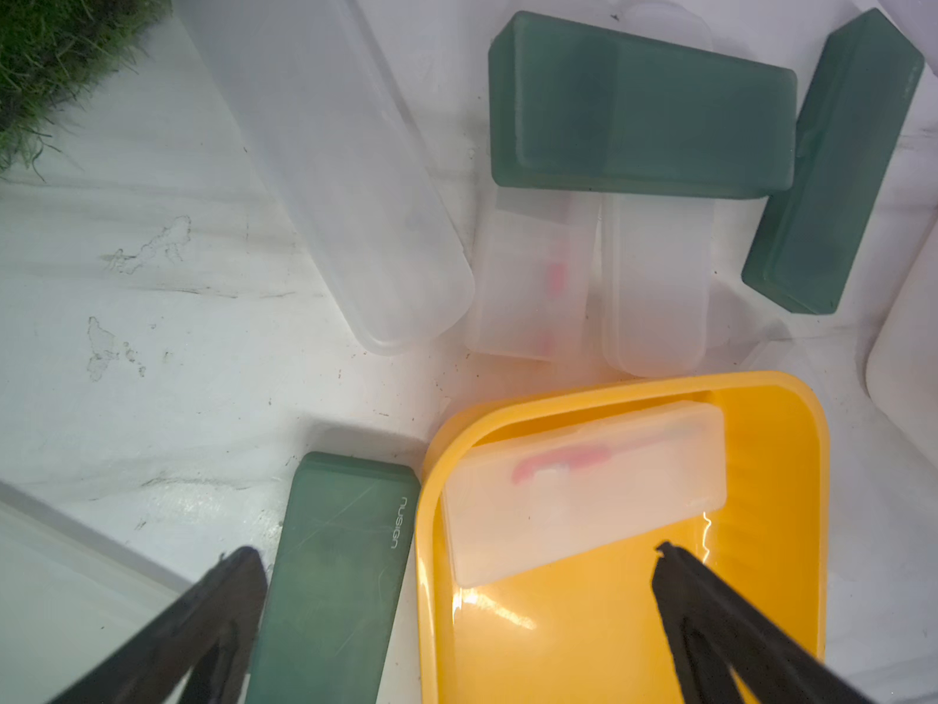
Input: distance gripper fingertips→the dark green case at (x=352, y=499)?
Output: About 12.9 cm
Input: What lateral correction lines the TCP up with the yellow tray at (x=556, y=634)?
Output: 6.1 cm right
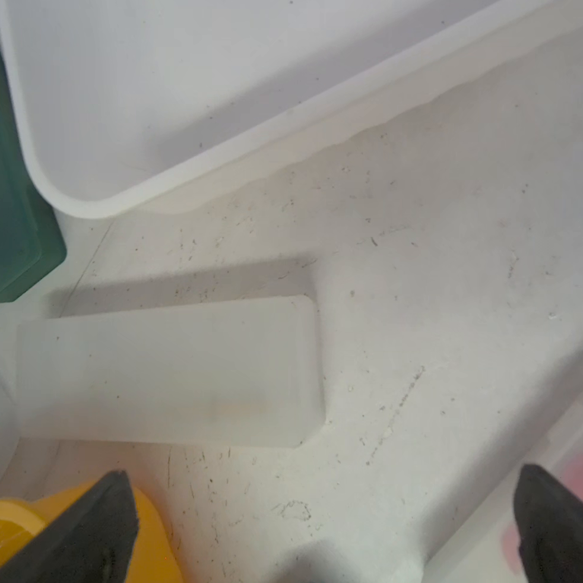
Input: distance gripper fingertips→the smooth green case at (x=7, y=241)?
Output: About 27.9 cm
